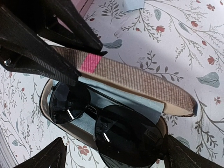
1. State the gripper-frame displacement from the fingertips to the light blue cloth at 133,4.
1.1 inches to the right; 5.0 inches up; 4.5 inches forward
